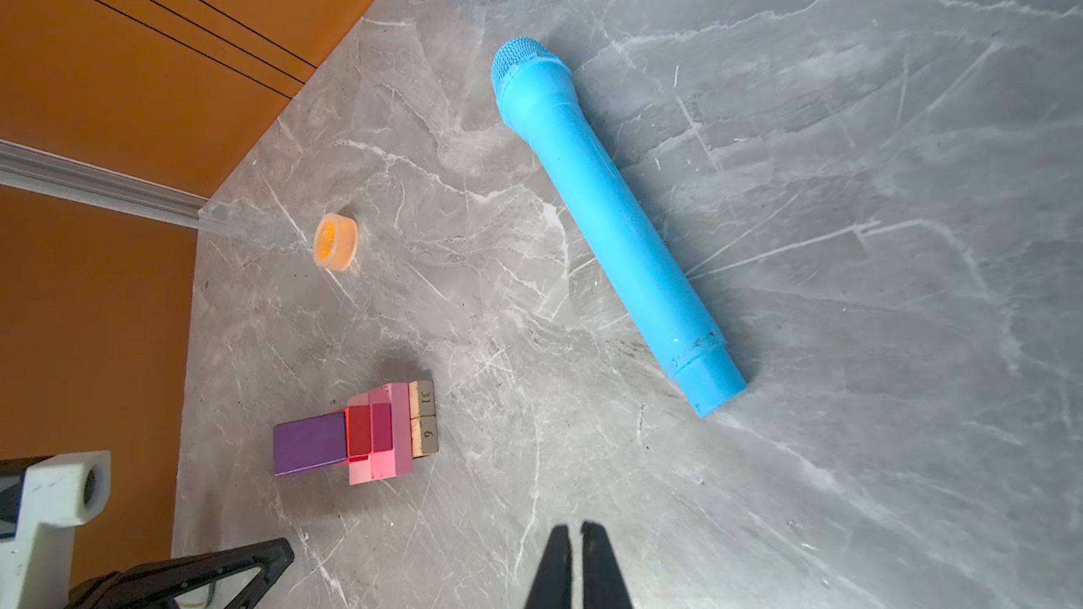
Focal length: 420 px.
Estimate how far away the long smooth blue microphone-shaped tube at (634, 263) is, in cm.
22.5
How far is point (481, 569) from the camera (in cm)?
27.0
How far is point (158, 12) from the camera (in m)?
0.472
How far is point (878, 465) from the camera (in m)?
0.164
